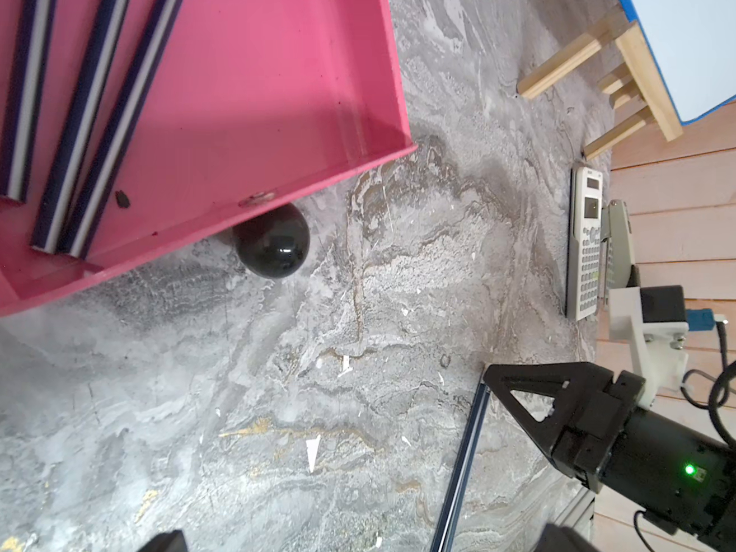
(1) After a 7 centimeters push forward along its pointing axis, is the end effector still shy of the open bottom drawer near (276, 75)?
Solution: yes
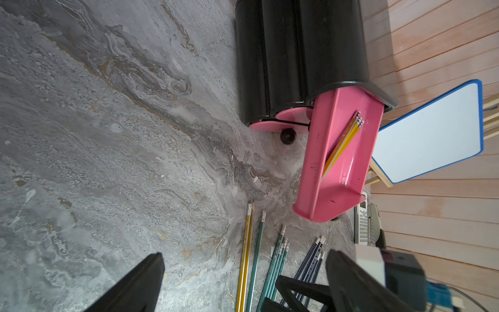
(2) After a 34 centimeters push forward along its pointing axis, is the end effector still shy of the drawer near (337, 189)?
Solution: no
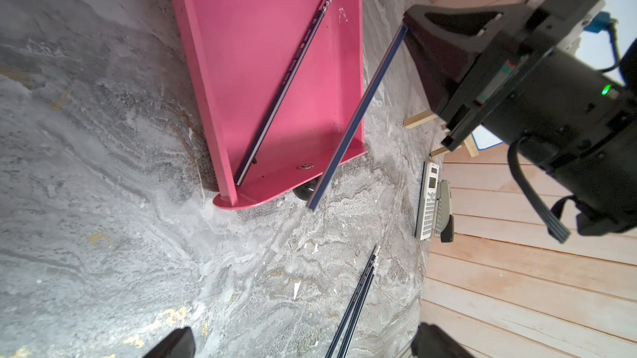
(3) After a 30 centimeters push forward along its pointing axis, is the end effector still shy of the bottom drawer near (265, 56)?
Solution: no
